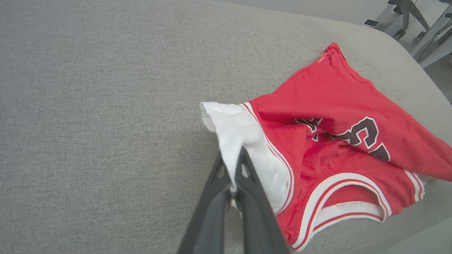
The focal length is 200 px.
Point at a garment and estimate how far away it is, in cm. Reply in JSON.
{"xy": [347, 157], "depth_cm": 27.5}
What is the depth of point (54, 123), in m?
0.200
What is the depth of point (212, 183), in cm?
8.1
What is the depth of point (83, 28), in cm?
26.6
